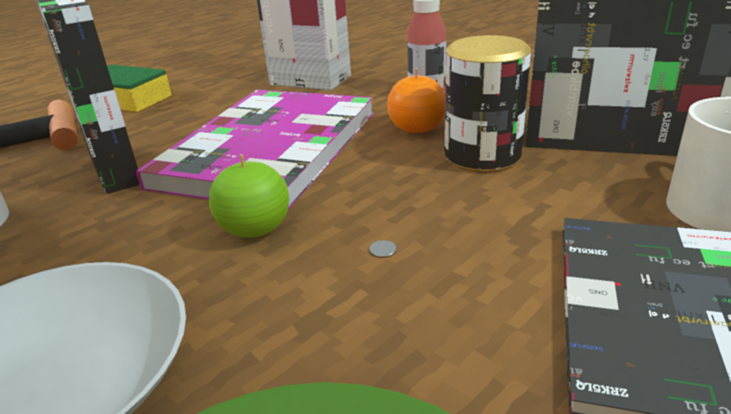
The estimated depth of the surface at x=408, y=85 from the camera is 579 millimeters.
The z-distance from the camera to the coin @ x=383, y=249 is 423 millimeters.
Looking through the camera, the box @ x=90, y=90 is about 487 millimeters away.
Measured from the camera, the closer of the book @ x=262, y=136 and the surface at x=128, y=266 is the surface at x=128, y=266.
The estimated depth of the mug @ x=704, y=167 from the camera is 406 millimeters.
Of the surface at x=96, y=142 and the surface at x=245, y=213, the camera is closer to the surface at x=245, y=213.
